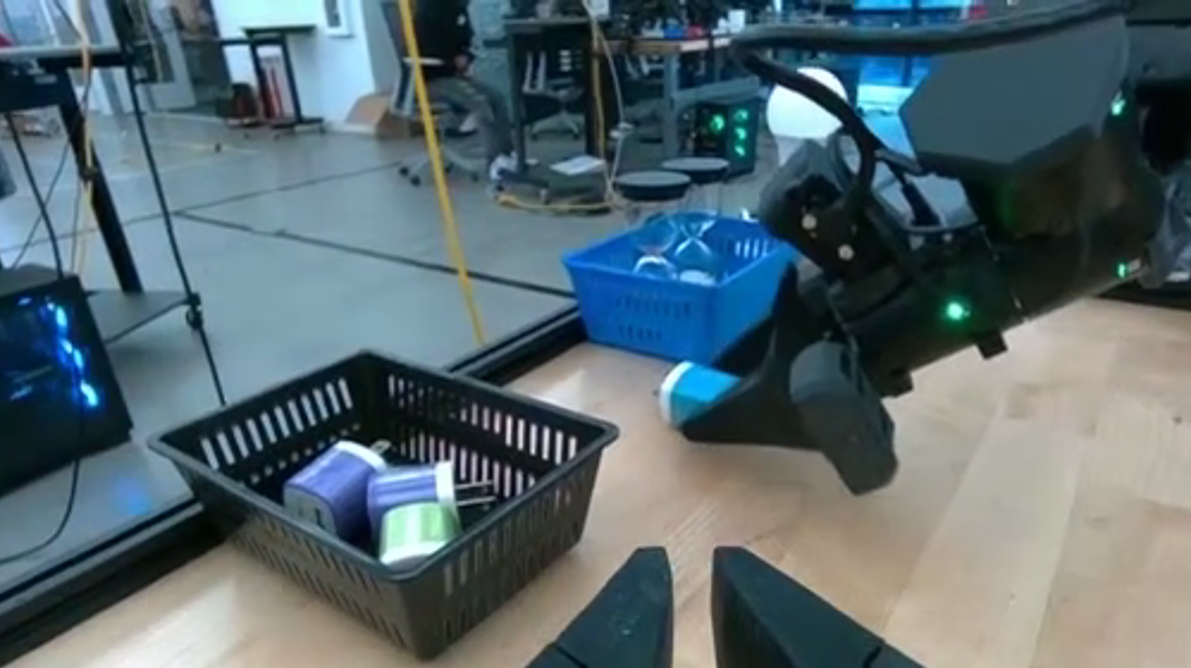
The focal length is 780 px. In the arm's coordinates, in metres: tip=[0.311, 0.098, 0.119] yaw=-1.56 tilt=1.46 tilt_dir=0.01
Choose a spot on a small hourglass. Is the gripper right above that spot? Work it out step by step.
Small hourglass: pixel (650, 189)
Where the gripper would land: below the picture
Error right in the picture ≈ 0.013 m
Error up in the picture ≈ 0.406 m
Picture right, in the arm's axes = (cos(yaw), sin(yaw)) = (cos(-1.56), sin(-1.56)) = (0.011, -1.000)
Picture up, in the arm's axes = (-sin(yaw), cos(yaw)) = (1.000, 0.011)
Move = error right × picture right + error up × picture up = 0.013 × (0.011, -1.000) + 0.406 × (1.000, 0.011) = (0.406, -0.009) m
Goal = tip + move = (0.311, 0.098) + (0.406, -0.009) = (0.717, 0.089) m
Length of the move = √(0.406² + (-0.009)²) = 0.406 m
Lined up (within 0.02 m)? 0.406 ≥ 0.02, so no
